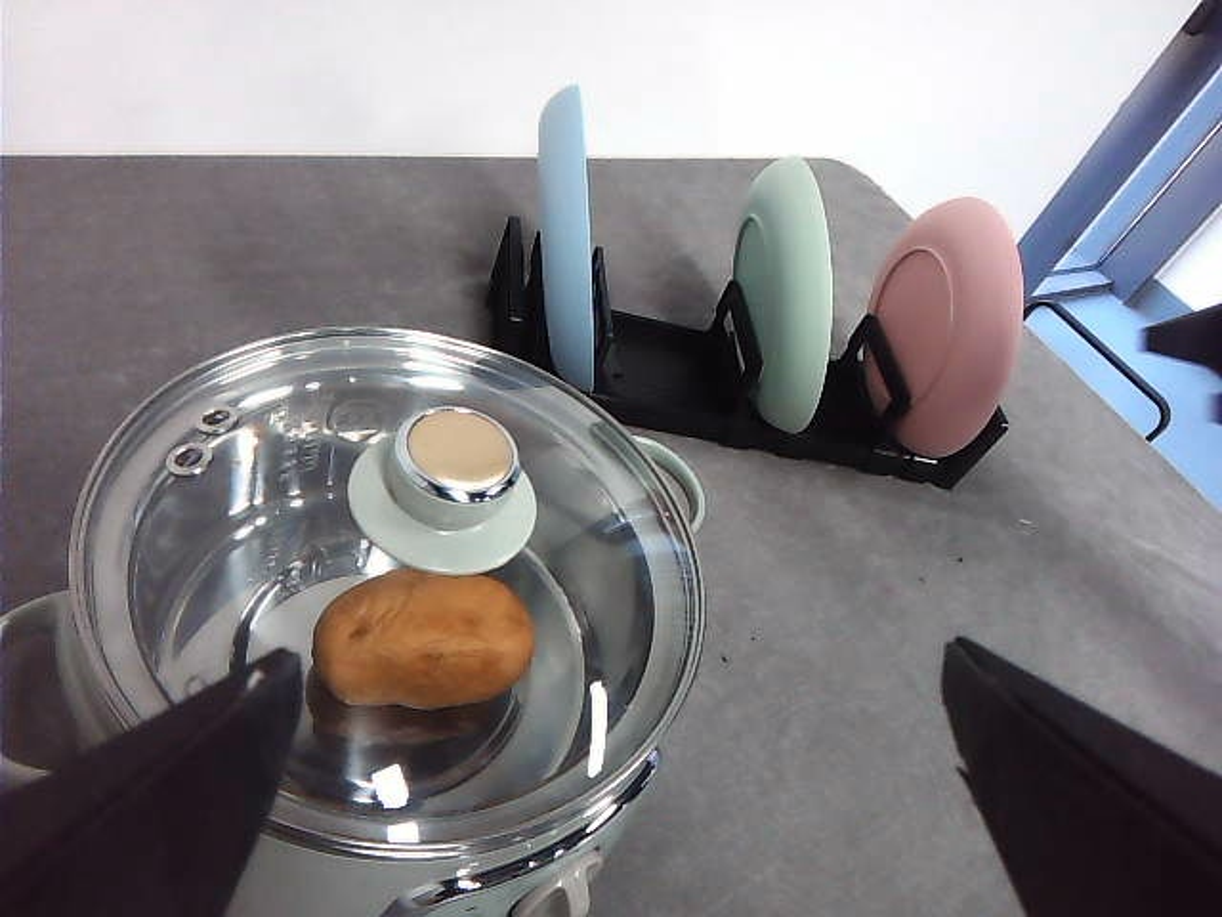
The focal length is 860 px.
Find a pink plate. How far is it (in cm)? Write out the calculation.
Position in the image: (948, 287)
Edge pixels: (929, 210), (975, 437)
Size in pixels = √((975 − 929)² + (437 − 210)²) = 232 px
Actual size ≈ 17.8 cm
Depth = focal length × actual size / size in pixels = 860 × 17.8 / 232 = 66.0 cm
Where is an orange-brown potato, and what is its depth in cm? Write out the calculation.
Position in the image: (426, 640)
Edge pixels: (316, 632), (531, 648)
Size in pixels = √((531 − 316)² + (648 − 632)²) = 216 px
Actual size ≈ 9.2 cm
Depth = focal length × actual size / size in pixels = 860 × 9.2 / 216 = 36.6 cm
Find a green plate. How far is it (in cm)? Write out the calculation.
Position in the image: (783, 253)
Edge pixels: (782, 159), (782, 428)
Size in pixels = 428 − 159 = 269 px
Actual size ≈ 19.1 cm
Depth = focal length × actual size / size in pixels = 860 × 19.1 / 269 = 61.1 cm
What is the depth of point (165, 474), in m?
0.337
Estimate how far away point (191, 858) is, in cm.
9.0
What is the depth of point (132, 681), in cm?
28.8
